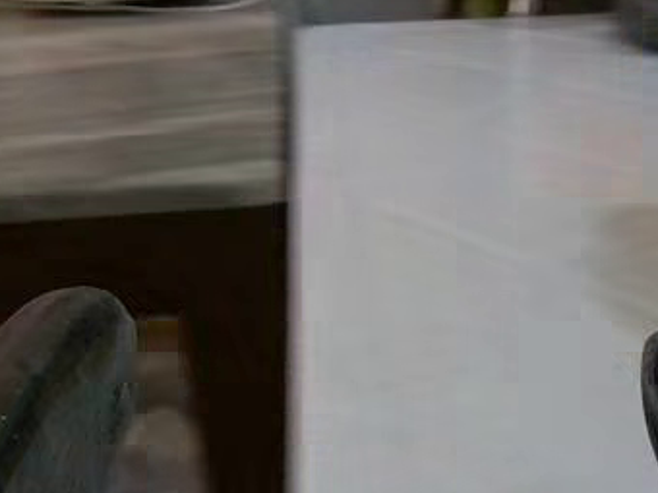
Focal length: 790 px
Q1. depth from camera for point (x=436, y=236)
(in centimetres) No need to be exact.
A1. Its depth is about 32 centimetres.

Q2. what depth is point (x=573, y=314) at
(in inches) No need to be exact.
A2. About 10 inches.

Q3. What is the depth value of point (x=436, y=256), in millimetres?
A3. Looks like 301 millimetres.

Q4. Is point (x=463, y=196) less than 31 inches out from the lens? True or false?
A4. True

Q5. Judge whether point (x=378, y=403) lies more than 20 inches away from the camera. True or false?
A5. False

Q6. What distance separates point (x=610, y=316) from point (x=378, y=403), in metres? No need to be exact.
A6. About 0.09 metres.

